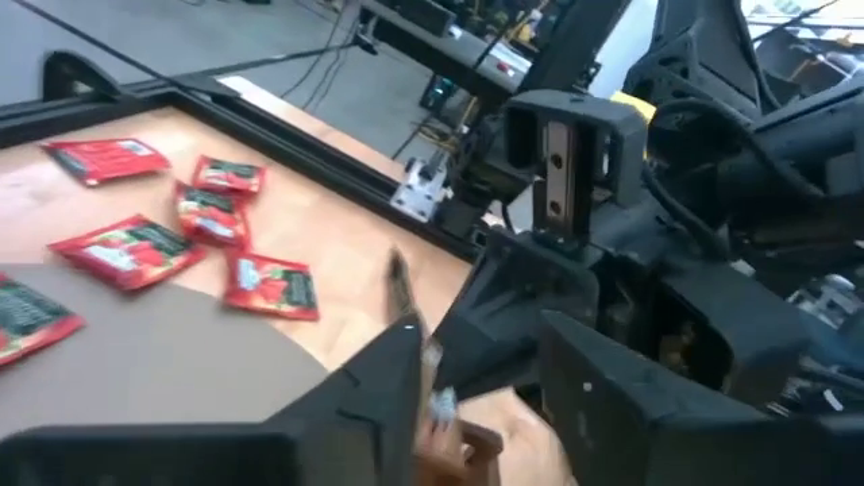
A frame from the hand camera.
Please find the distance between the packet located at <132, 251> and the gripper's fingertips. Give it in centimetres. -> 31 centimetres
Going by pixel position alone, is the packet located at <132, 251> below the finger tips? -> no
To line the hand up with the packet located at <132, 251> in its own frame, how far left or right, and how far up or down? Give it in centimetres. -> left: 23 centimetres; down: 5 centimetres
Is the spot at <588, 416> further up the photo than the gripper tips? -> no
